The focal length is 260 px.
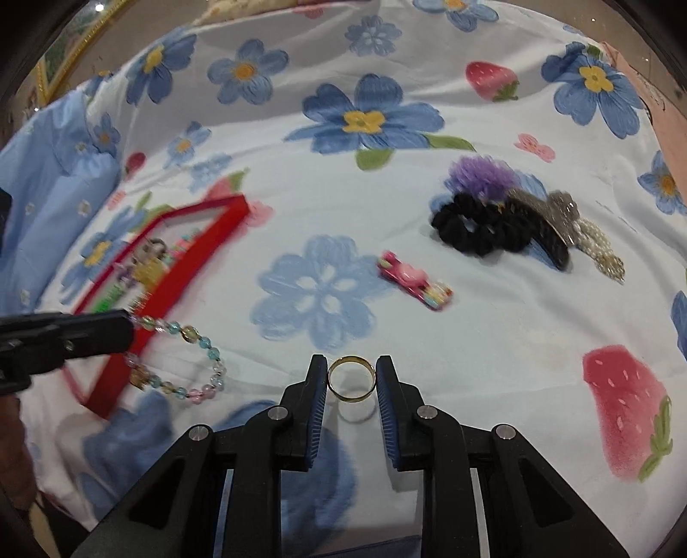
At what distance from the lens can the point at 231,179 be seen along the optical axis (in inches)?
14.41

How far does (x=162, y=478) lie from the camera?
4.5cm

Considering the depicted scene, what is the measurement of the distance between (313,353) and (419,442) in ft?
0.335

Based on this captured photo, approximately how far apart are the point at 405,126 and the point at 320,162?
0.589 ft

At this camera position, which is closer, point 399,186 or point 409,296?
point 409,296

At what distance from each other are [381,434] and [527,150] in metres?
0.457

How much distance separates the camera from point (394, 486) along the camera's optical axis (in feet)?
0.303

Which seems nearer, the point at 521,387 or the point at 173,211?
the point at 521,387

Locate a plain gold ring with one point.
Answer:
(351, 378)

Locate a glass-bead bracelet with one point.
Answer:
[185, 361]

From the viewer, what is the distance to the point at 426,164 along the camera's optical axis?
29.7 centimetres

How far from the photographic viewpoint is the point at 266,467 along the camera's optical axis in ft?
0.181

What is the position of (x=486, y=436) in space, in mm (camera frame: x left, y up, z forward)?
(-43, -45, 67)

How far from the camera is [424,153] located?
313 mm

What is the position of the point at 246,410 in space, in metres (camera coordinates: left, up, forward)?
(0.059, -0.067, 0.133)

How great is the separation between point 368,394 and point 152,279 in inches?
9.77

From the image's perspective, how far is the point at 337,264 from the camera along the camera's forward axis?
20.7 cm

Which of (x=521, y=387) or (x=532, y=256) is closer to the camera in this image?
(x=521, y=387)

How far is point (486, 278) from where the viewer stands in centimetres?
17.3
